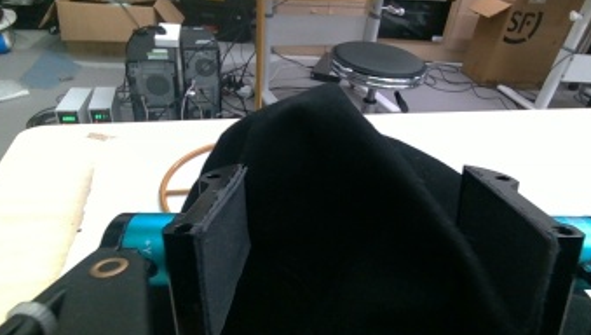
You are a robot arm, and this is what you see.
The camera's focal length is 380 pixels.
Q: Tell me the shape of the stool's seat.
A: The stool's seat is round.
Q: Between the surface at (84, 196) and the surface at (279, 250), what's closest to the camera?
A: the surface at (279, 250)
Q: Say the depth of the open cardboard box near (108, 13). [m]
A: approximately 2.14 meters
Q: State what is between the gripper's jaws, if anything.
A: A piece of black fabric is between the gripper's jaws.
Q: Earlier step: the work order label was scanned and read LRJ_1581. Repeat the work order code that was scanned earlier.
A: LRJ_1581
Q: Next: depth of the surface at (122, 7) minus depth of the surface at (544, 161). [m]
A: approximately 1.69 meters
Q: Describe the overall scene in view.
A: A gripper with black jaws and teal parts is over a white table, with dark fabric between the jaws. Behind the table is a cluttered workspace with cardboard boxes, electronic equipment, loose cables and a stool on a grey floor.
